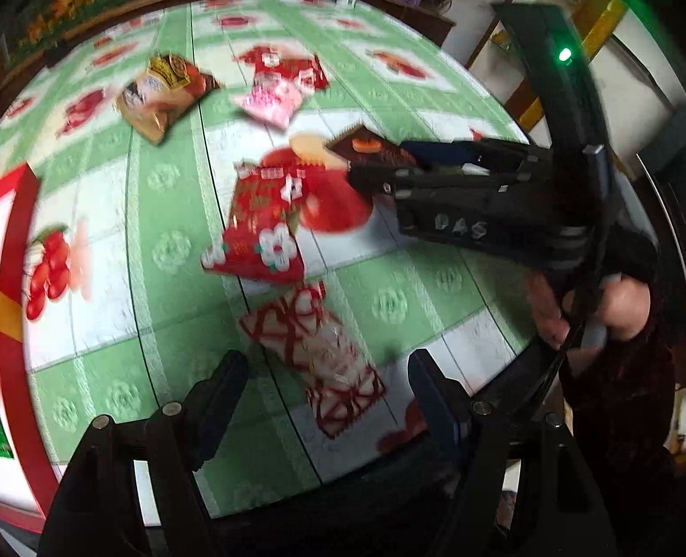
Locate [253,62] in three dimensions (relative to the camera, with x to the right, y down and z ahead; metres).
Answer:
(-0.091, -0.232, 0.212)

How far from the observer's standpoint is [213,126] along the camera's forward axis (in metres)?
0.165

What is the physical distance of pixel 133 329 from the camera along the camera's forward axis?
10.7 cm

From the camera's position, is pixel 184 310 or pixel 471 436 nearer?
pixel 471 436

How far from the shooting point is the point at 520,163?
0.123 meters

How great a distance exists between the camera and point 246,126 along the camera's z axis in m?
0.172

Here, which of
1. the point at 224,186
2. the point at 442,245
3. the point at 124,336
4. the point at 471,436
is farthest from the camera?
the point at 442,245

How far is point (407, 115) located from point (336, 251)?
0.178 meters

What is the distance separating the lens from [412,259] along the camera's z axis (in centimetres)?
16.5

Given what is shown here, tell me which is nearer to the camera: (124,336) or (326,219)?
(124,336)

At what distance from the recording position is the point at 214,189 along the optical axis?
147 millimetres

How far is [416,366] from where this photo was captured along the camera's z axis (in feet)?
0.355

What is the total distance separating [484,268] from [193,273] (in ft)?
0.624

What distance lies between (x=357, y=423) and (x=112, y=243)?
0.170m

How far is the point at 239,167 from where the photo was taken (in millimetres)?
157

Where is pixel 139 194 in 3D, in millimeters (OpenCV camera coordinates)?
(-129, -55, 132)

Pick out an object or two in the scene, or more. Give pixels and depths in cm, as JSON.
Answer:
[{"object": "red-and-white lattice pack", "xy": [318, 350], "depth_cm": 11.7}]

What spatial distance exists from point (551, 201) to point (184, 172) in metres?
0.198
